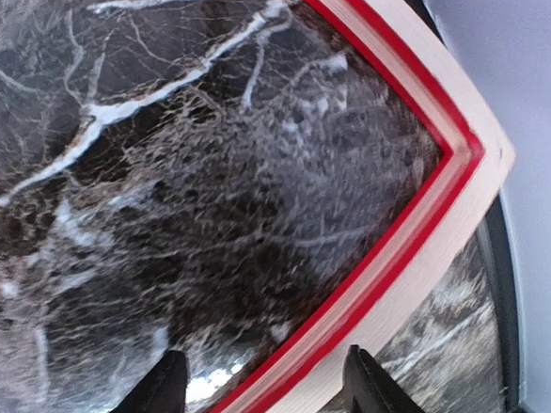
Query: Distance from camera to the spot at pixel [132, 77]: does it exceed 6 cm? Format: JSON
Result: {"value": true}
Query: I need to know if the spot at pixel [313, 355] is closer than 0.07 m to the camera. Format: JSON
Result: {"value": false}
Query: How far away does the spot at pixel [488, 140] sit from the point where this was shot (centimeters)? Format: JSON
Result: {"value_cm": 11.3}
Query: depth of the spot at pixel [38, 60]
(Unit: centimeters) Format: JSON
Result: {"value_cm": 9.2}
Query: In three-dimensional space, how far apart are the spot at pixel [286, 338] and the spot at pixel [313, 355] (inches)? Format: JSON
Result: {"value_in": 0.5}
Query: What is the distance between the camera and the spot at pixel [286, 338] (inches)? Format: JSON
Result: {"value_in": 4.6}
